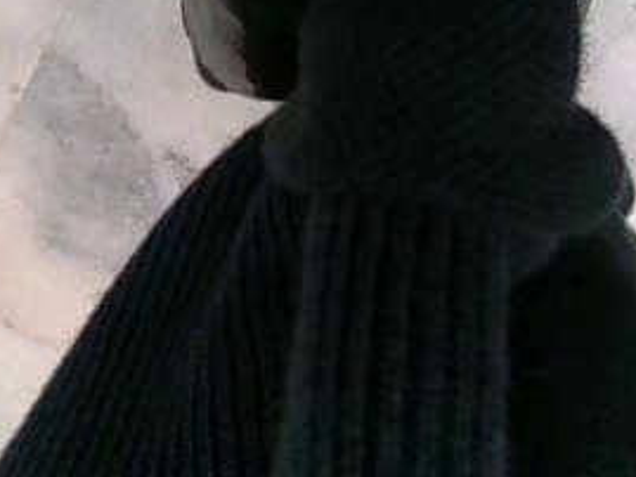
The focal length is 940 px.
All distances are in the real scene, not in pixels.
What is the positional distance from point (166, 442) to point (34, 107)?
0.755 m

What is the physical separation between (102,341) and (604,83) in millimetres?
721

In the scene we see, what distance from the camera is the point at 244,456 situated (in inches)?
2.62

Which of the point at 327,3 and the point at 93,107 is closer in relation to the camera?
the point at 327,3

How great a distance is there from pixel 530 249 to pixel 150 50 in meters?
0.743

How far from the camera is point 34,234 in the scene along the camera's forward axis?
815 millimetres

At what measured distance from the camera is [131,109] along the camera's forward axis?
790mm

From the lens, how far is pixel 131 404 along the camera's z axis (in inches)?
2.84

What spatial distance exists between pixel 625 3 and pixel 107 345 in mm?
717

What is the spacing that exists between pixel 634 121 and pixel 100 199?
0.444 m

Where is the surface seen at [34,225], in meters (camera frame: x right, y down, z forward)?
(-0.243, -0.012, 0.812)

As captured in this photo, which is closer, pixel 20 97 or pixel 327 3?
pixel 327 3

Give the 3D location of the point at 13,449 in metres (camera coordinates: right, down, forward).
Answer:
(-0.024, 0.016, 0.076)

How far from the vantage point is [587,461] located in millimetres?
82

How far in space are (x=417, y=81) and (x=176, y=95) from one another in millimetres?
750

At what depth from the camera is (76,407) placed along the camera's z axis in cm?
7.5

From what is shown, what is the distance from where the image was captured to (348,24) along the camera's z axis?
0.188 feet

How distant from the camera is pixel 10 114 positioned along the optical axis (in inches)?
30.74

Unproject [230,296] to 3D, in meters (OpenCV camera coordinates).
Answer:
(-0.006, 0.004, 0.069)

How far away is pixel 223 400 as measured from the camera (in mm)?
68

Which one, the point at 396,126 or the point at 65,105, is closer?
the point at 396,126
